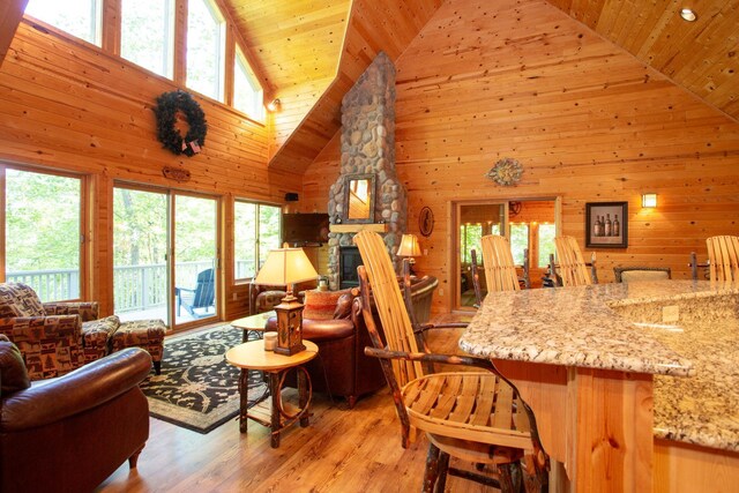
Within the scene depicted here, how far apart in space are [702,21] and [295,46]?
5.32 meters

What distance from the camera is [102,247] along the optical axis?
4.50 metres

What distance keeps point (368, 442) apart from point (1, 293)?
3230mm

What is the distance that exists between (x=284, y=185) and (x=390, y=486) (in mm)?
6311

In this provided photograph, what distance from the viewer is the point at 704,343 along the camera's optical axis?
3.84 feet

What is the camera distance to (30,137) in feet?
12.6

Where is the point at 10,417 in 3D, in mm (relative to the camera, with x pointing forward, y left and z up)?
(1493, 1388, -662)

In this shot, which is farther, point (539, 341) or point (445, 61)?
point (445, 61)

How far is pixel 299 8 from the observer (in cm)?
591

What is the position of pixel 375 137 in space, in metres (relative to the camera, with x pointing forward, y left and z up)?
(6.64, -0.11, 1.87)

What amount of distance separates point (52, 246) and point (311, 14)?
472cm

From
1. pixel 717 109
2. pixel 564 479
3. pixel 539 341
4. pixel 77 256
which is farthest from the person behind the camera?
pixel 717 109

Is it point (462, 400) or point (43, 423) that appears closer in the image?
point (462, 400)

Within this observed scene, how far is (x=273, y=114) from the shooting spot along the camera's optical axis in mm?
7086

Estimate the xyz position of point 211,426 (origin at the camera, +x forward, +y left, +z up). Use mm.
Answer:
(2635, 1077, -1230)

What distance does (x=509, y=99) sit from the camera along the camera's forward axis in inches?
251

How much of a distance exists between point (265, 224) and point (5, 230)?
12.4 feet

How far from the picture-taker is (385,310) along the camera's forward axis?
1476mm

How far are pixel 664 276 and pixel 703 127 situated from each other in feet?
7.20

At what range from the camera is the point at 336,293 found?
3.66m

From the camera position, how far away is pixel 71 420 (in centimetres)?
170

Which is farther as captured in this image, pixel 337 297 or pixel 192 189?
pixel 192 189

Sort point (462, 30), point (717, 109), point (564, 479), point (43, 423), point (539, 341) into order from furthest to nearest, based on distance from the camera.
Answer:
point (462, 30) > point (717, 109) > point (43, 423) > point (564, 479) > point (539, 341)
